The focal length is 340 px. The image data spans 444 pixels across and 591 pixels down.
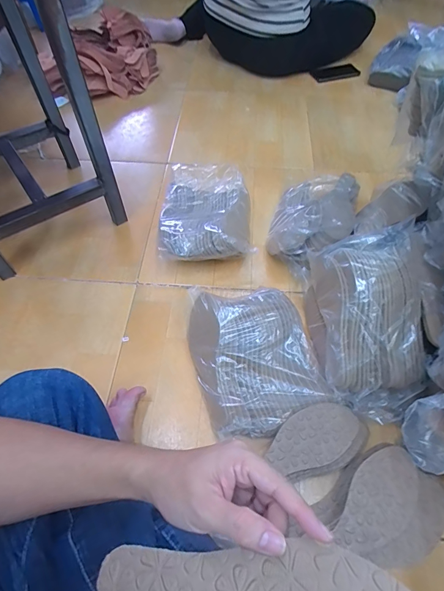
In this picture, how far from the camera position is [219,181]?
84.2 centimetres

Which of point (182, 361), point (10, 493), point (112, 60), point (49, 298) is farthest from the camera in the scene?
point (112, 60)

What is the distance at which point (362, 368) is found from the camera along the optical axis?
0.52 metres

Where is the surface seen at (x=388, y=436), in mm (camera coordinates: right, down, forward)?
(266, 226, 550)

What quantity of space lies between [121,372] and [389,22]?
1794mm

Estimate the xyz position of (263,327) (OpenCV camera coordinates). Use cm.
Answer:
(7.0, 5.5, 58.6)

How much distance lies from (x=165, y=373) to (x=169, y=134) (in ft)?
2.53

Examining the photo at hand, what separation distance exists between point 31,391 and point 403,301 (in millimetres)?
513

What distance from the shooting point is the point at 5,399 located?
0.36 metres

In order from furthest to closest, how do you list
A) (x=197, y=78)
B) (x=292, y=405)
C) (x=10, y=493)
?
1. (x=197, y=78)
2. (x=292, y=405)
3. (x=10, y=493)

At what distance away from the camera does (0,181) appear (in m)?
0.86

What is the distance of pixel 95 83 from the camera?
105.5 cm

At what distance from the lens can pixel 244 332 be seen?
0.58 metres

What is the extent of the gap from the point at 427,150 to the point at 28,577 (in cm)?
74.2

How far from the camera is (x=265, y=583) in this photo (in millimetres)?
215

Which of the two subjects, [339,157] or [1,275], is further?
[339,157]

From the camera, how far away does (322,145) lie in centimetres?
99.1

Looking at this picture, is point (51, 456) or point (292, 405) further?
point (292, 405)

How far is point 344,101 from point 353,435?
105.7 centimetres

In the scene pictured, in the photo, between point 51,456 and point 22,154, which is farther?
point 22,154

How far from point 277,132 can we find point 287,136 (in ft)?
0.12

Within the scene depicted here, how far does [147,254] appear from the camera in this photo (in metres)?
0.76

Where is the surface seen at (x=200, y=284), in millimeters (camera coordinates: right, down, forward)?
(-45, -24, 721)
